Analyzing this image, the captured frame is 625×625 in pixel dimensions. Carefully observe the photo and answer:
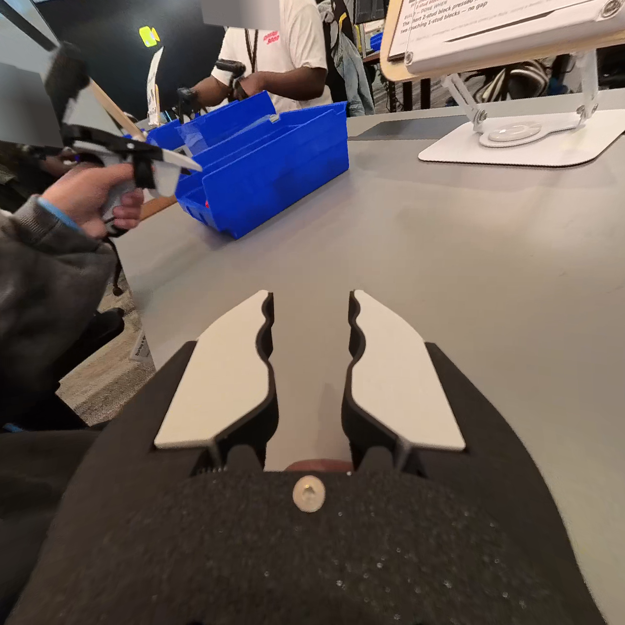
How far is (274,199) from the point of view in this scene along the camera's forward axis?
43.7 cm

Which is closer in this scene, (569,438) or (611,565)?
(611,565)

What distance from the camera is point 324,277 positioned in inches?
11.59

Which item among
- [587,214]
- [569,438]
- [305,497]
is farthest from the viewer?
[587,214]

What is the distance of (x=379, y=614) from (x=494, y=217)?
13.31 inches

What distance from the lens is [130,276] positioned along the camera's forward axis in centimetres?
45.5

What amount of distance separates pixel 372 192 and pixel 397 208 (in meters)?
0.07

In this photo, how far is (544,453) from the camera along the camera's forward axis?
136mm

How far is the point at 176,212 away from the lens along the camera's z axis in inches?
25.50

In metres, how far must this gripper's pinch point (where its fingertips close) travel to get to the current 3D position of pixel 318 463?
0.11

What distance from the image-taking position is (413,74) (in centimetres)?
35.3

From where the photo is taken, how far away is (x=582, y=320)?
0.18 metres

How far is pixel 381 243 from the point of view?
307 millimetres

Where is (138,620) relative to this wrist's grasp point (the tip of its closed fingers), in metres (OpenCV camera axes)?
(-0.023, 0.052, -0.107)

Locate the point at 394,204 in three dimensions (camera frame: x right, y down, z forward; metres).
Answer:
(0.113, -0.148, 0.361)

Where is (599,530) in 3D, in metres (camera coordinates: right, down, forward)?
(0.124, 0.094, 0.113)

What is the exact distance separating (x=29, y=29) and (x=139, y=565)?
1.48 metres

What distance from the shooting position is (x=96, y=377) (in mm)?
1452

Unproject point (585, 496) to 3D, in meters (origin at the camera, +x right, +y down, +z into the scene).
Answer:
(0.126, 0.085, 0.121)

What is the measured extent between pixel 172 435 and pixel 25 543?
0.23 m

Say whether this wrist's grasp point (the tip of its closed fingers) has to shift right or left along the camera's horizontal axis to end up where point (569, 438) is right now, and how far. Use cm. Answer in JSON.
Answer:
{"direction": "right", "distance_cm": 13.5}

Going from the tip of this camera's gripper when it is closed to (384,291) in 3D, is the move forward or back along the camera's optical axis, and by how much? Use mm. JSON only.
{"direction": "forward", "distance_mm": 109}

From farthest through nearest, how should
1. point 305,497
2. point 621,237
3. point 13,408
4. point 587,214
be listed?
point 13,408 → point 587,214 → point 621,237 → point 305,497

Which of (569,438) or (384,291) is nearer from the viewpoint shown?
(569,438)

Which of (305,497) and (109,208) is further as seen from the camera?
(109,208)

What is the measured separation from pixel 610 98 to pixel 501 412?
21.79 inches

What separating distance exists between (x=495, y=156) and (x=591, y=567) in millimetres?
432
